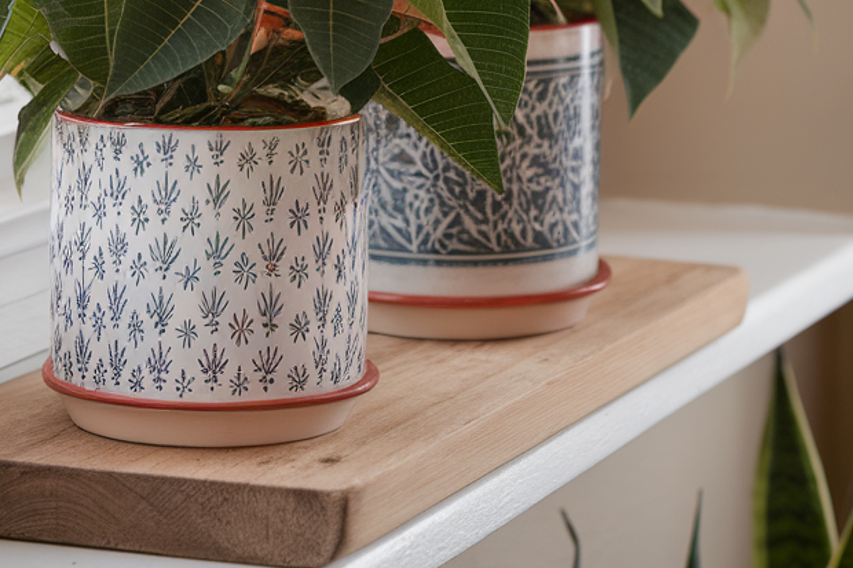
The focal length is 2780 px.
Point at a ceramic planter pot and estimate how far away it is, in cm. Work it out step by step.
Position in the image: (207, 282)
Edges: (55, 138), (348, 409)
Apparent size = sqrt((348 - 55)^2 + (409 - 138)^2) = 399 px
True size: about 16.7 cm
Depth = focal length * true size / apparent size = 2780 * 16.7 / 399 = 116.4 cm
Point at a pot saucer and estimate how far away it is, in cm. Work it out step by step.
Position in the image: (207, 416)
Edges: (70, 416), (348, 416)
Apparent size = 348 - 70 = 278 px
True size: about 11.7 cm
Depth = focal length * true size / apparent size = 2780 * 11.7 / 278 = 117.0 cm
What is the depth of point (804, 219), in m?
1.683
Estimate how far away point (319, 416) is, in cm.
119.0
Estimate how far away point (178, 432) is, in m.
1.175
